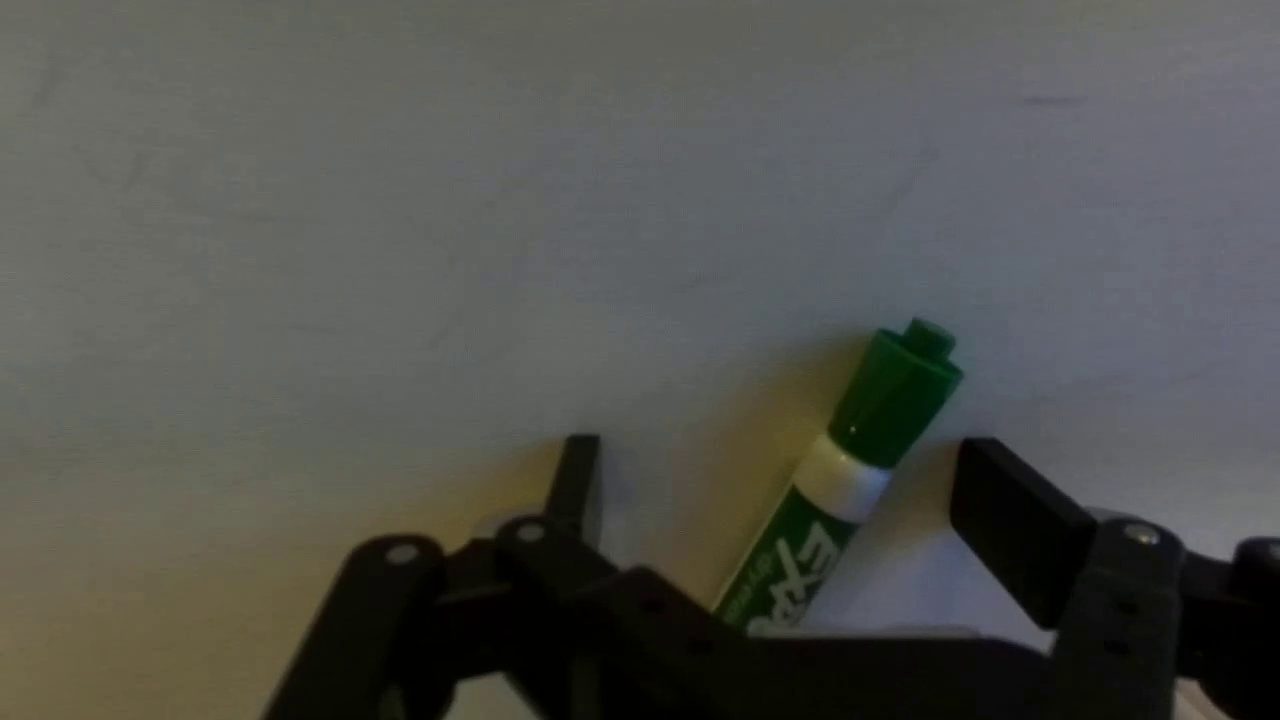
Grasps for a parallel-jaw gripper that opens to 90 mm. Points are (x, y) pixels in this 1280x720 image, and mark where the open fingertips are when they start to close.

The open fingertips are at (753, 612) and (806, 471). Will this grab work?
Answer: No

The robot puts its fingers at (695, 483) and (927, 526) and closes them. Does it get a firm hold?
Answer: Yes

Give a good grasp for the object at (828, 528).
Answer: [[753, 443], [910, 506]]

